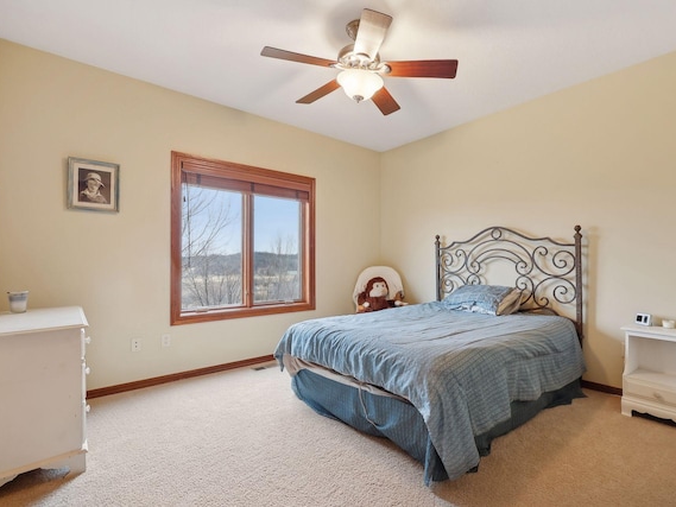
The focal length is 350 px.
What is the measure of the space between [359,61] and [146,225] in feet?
7.29

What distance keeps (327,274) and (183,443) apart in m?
2.44

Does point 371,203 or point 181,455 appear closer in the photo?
point 181,455

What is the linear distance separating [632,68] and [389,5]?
6.88 ft

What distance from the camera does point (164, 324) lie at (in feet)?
10.4

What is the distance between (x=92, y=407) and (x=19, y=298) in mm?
941

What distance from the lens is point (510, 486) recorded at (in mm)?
1632

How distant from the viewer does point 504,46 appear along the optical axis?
2399 mm

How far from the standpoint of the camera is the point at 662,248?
247 centimetres

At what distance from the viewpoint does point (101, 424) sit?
7.80 ft

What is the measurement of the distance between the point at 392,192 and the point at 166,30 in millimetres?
3053

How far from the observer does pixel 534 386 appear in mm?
2149

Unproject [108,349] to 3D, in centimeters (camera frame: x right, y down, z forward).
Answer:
(-185, 78, 289)

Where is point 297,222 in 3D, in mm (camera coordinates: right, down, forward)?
(-476, -370, 4164)

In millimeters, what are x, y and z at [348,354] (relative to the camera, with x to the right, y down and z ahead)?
(70, 629, 2152)

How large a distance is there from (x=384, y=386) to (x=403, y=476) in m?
0.44

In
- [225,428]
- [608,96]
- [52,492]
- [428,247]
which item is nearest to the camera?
[52,492]

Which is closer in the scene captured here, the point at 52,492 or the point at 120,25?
the point at 52,492

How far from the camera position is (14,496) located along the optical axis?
1.70m

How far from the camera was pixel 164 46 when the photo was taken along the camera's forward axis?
8.38 feet

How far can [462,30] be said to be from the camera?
7.37ft

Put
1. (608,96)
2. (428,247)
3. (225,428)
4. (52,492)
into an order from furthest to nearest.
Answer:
1. (428,247)
2. (608,96)
3. (225,428)
4. (52,492)

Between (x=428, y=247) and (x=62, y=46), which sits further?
(x=428, y=247)
